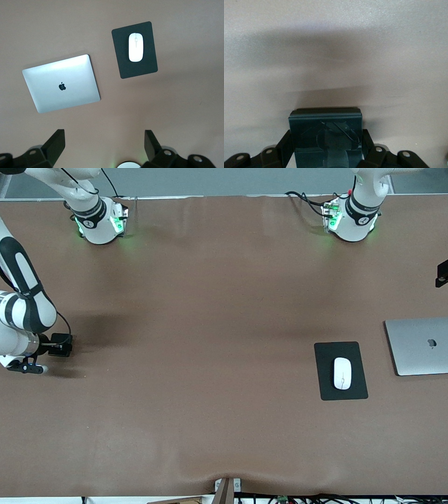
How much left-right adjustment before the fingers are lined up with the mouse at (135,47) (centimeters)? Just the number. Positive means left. -10.0
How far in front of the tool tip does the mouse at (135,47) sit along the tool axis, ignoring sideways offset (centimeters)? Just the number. 39.1
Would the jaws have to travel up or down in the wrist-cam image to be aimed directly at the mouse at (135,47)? up
